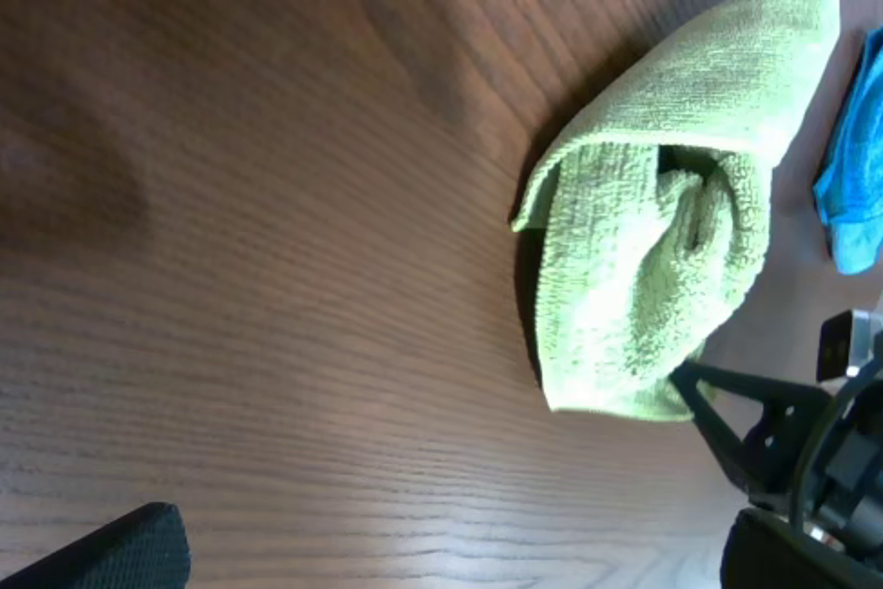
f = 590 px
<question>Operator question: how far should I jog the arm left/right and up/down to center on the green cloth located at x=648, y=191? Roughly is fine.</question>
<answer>Right 3 in, up 1 in.</answer>
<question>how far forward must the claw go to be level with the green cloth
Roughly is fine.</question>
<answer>Roughly 6 in.</answer>
